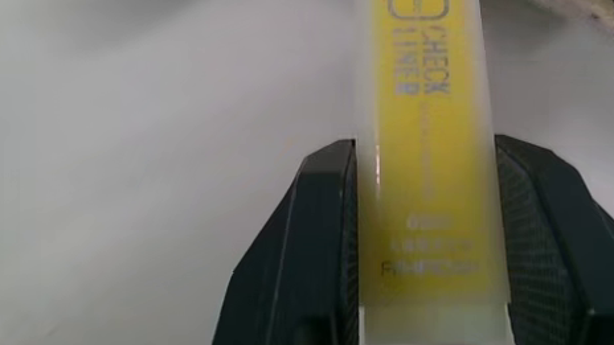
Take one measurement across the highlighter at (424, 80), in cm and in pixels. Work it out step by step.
Physical span ≈ 2.3 cm
Endpoints: (358, 83), (487, 79)
Apparent span = sqrt((487 - 358)^2 + (83 - 79)^2) = 129 px
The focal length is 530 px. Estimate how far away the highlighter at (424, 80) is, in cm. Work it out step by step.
Distance from the camera = focal length * physical span / apparent span = 530 * 2.3 / 129 = 9.4 cm
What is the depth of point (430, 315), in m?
0.081
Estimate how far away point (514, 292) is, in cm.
7.9
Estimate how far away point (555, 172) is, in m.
0.077
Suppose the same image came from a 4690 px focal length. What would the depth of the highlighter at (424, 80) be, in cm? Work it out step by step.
Distance from the camera = focal length * physical span / apparent span = 4690 * 2.3 / 129 = 83.6 cm
